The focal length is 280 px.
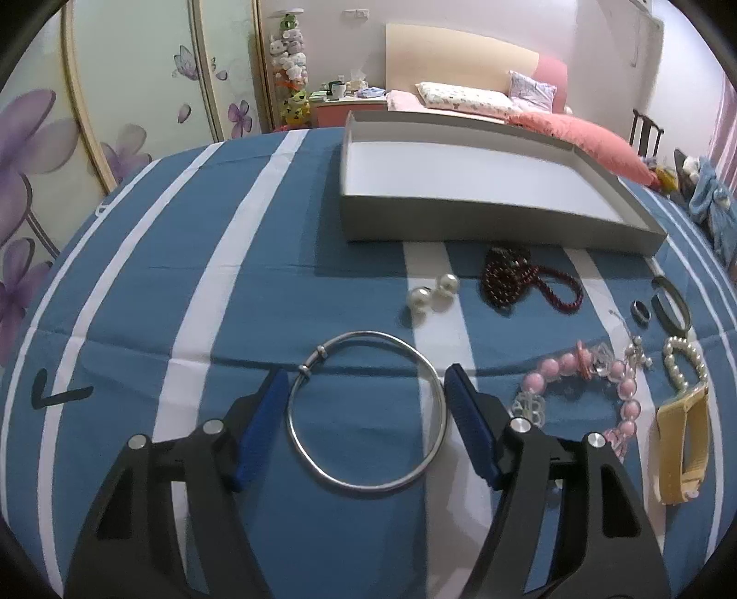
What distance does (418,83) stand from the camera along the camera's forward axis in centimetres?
153.3

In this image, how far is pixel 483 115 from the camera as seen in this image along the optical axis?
1328 mm

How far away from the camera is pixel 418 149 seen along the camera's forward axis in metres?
0.272

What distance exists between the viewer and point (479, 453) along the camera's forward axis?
0.239 ft

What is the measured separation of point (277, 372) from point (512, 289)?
0.430 ft

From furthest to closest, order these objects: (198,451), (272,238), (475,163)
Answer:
(475,163)
(272,238)
(198,451)

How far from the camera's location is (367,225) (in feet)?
0.547

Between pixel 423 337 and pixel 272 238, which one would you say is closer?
pixel 423 337

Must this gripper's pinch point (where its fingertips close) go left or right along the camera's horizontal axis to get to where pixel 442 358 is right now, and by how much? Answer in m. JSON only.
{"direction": "right", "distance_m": 0.035}

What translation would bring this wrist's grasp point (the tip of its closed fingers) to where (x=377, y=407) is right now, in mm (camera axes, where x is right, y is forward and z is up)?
(4, -16, -11)

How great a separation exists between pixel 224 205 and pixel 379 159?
6.02 inches

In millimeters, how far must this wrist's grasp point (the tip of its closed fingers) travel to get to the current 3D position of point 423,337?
32

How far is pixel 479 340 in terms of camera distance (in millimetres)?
134

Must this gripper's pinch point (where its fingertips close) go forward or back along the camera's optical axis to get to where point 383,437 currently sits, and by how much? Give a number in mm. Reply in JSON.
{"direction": "back", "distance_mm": 24}

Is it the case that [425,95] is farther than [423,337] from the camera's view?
Yes

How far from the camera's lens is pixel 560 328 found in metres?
0.137

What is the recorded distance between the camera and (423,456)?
0.332ft

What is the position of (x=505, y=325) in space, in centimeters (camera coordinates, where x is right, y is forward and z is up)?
(7.4, 14.0, -1.4)

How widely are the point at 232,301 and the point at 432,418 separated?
12.3 centimetres

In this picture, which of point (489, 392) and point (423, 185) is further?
point (423, 185)

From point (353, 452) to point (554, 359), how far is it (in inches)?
4.11

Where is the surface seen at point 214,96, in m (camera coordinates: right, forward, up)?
(-0.751, 0.966, 0.999)

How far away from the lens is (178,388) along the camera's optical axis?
116mm

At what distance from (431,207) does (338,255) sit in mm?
63

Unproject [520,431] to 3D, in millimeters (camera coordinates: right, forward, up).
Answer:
(45, 68, -39)

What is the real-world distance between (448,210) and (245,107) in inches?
72.06

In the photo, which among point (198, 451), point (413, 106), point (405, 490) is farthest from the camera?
point (413, 106)
